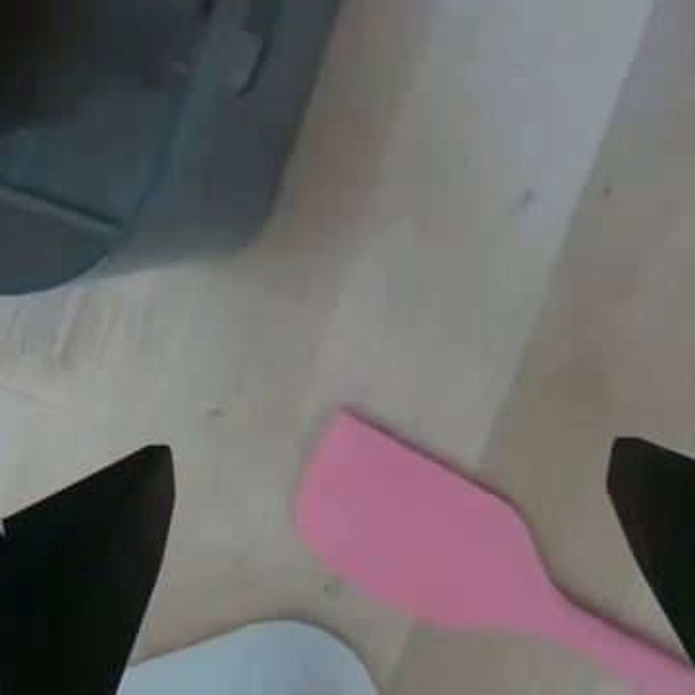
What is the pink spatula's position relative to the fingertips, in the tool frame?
0.01m to the right, 0.04m down and 0.03m forward from the fingertips.

